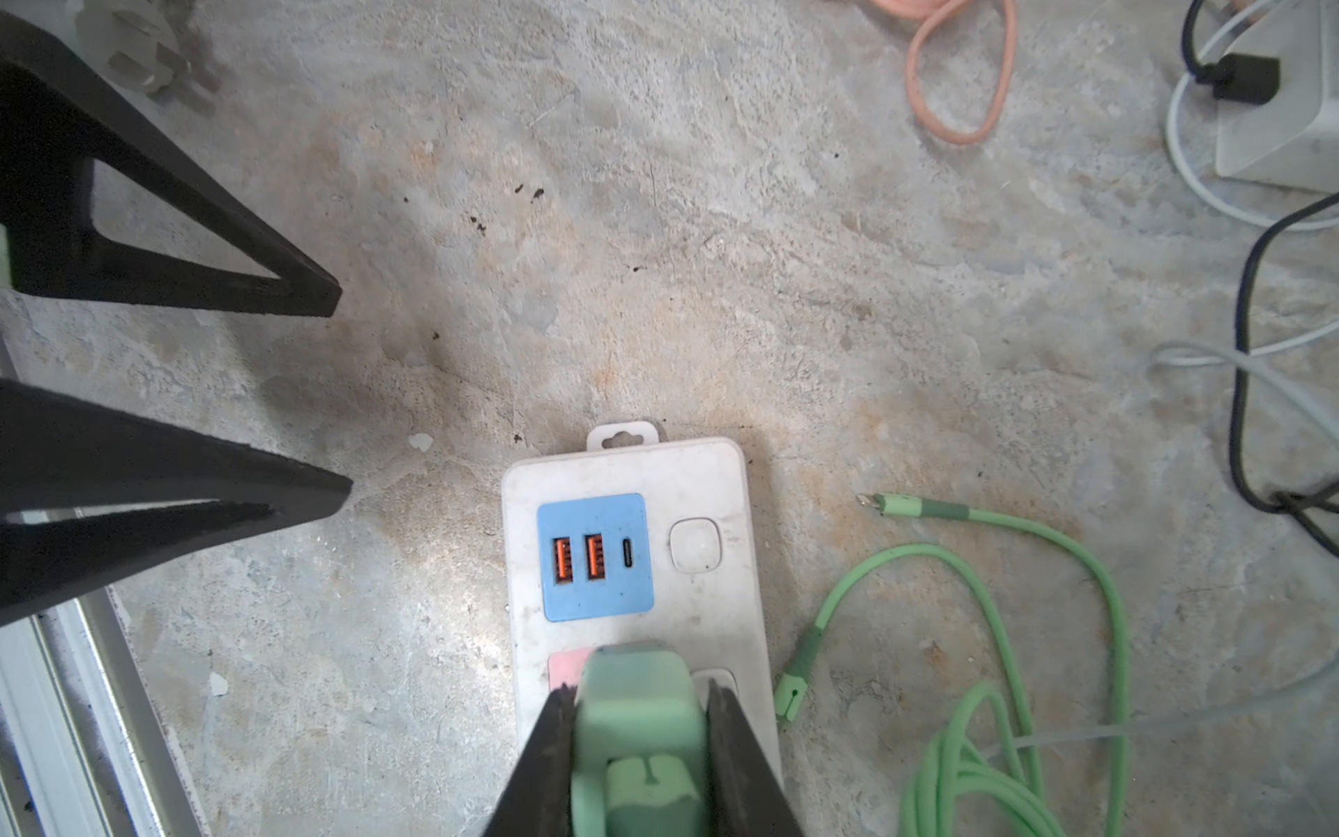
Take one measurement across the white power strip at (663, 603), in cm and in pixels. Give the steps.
Real span ~ 7.6 cm
Edges: (510, 614), (760, 597)
Span in pixels = sqrt((760 - 510)**2 + (614 - 597)**2) = 251 px
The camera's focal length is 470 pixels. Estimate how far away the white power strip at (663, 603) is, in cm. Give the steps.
Depth = focal length * real span / span in pixels = 470 * 7.6 / 251 = 14.2 cm
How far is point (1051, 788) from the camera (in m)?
0.162
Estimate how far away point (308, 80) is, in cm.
19.9
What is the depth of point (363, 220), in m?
0.192
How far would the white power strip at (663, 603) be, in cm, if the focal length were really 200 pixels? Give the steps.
Depth = focal length * real span / span in pixels = 200 * 7.6 / 251 = 6.1 cm
